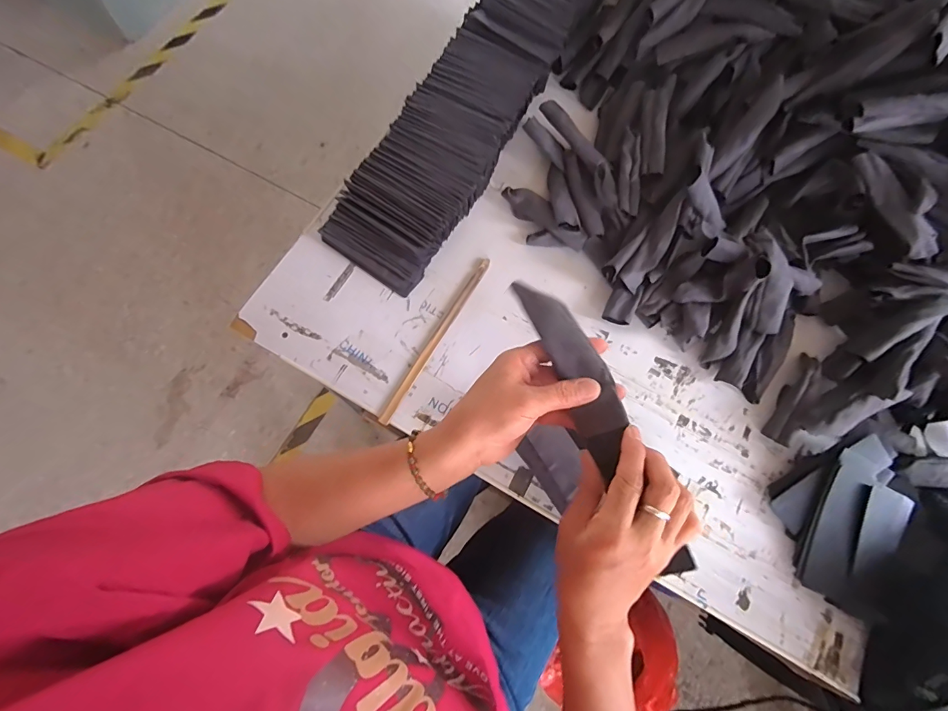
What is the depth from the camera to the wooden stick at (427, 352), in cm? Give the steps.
Opposite edges: (488, 259), (381, 424)
True size parallel to the image plane ≈ 26.6 cm
Size in pixels = √((488 - 381)² + (424 - 259)²) = 197 px
Focal length ≈ 430 px
Depth = focal length × true size / size in pixels = 430 × 26.6 / 197 = 58.1 cm
